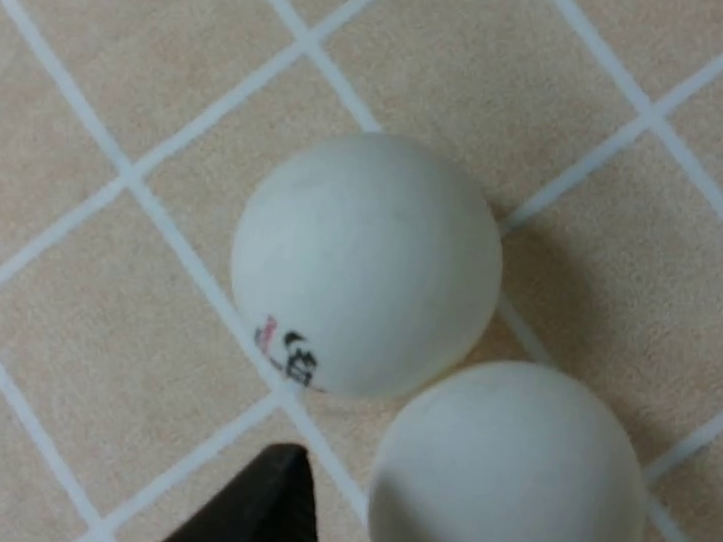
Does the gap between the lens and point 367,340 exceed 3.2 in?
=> Yep.
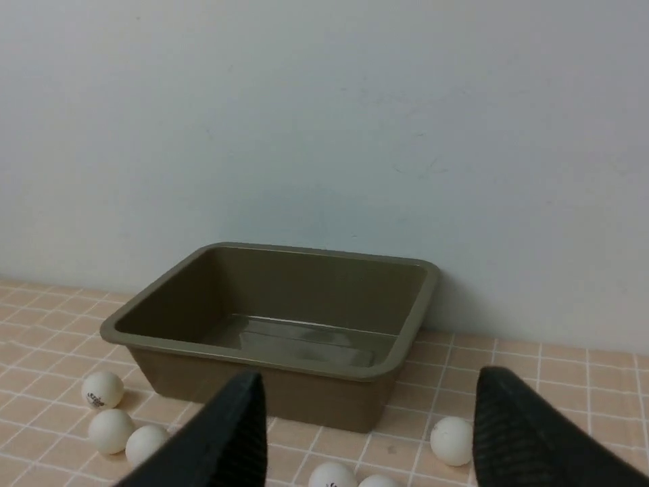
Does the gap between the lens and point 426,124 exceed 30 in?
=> Nope.
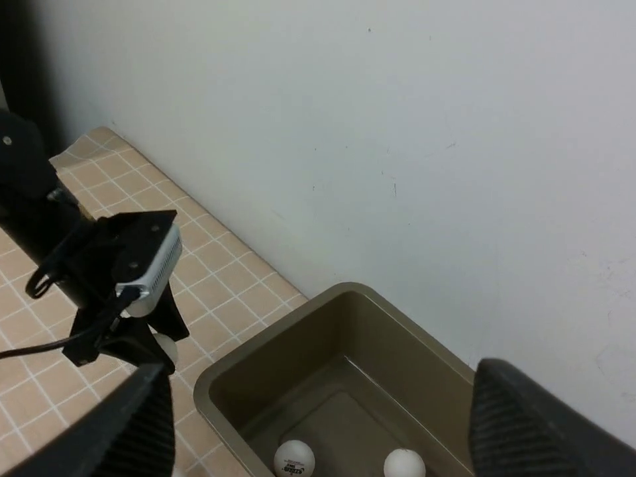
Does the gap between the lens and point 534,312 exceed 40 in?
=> Nope.
